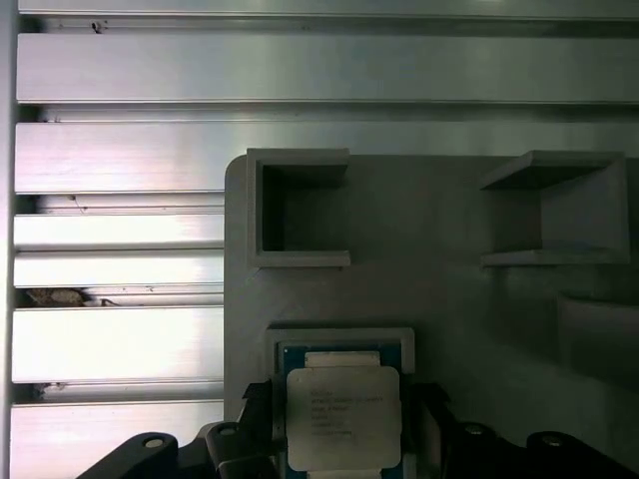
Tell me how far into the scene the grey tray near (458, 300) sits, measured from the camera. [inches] 6.5 in.
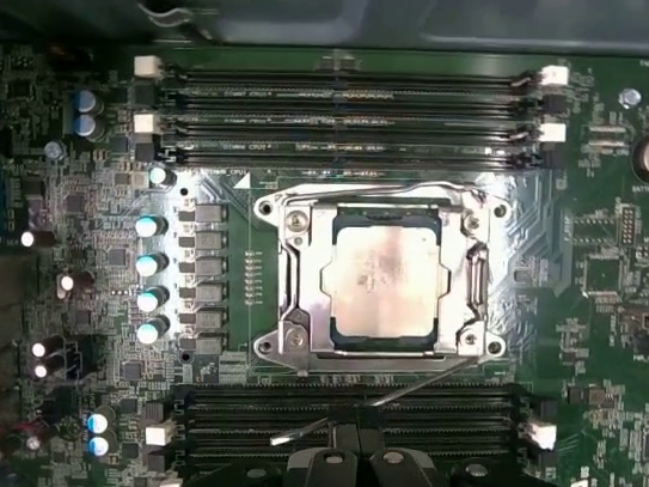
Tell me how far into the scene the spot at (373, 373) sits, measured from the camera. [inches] 7.7 in.
